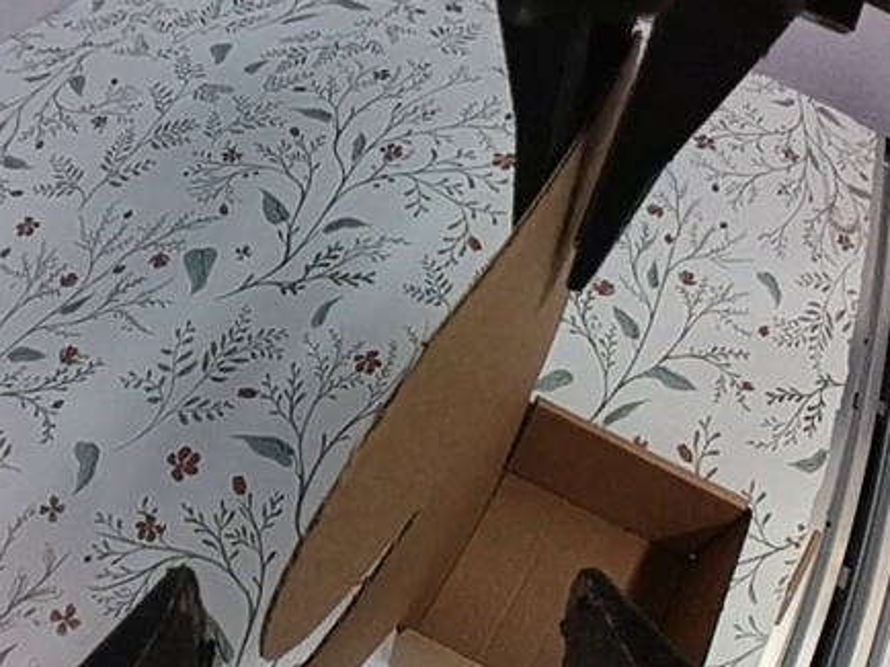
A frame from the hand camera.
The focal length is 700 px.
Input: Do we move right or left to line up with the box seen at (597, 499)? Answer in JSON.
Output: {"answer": "right"}
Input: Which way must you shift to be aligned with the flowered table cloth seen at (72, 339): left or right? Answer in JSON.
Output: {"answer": "left"}
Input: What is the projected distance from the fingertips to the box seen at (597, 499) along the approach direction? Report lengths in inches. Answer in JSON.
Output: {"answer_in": 5.9}
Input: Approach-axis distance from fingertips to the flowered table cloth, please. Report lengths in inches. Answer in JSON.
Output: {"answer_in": 9.3}
